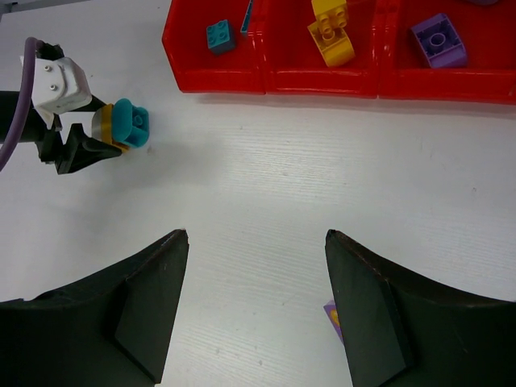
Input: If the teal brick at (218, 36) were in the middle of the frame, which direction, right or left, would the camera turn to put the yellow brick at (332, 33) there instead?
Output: right
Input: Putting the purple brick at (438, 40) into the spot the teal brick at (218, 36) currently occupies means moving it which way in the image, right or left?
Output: left
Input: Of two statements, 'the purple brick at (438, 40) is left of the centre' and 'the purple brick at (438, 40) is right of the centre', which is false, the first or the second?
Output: the first
